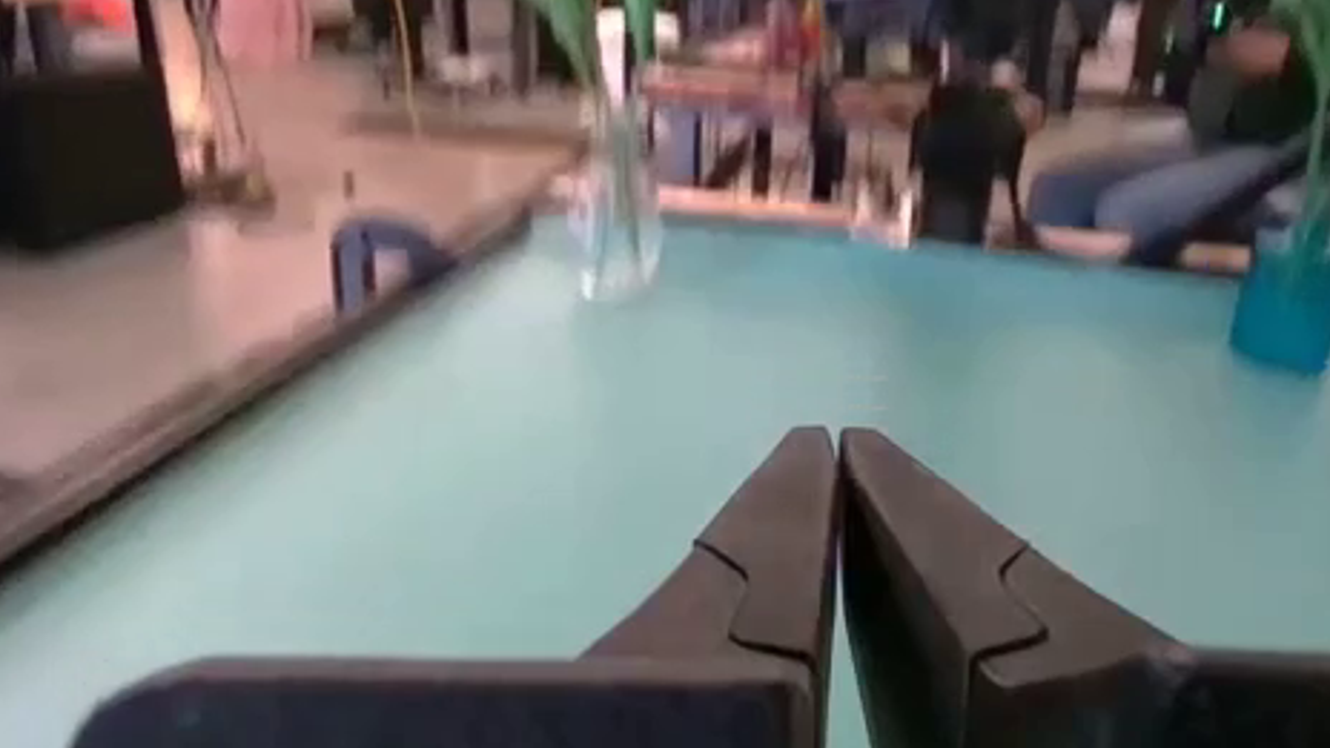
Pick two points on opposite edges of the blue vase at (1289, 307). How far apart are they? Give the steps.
Physical span ≈ 7.4 cm
Endpoints: (1274, 364), (1304, 257)
Span in pixels = √((1304 - 1274)² + (364 - 257)²) = 111 px
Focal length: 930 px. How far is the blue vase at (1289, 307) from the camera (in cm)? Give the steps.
Distance = focal length · physical span / span in pixels = 930 · 7.4 / 111 = 62.0 cm
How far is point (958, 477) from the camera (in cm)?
47.6
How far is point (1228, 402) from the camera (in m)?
0.567
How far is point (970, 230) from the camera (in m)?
0.751
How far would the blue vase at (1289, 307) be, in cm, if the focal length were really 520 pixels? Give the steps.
Distance = focal length · physical span / span in pixels = 520 · 7.4 / 111 = 34.7 cm
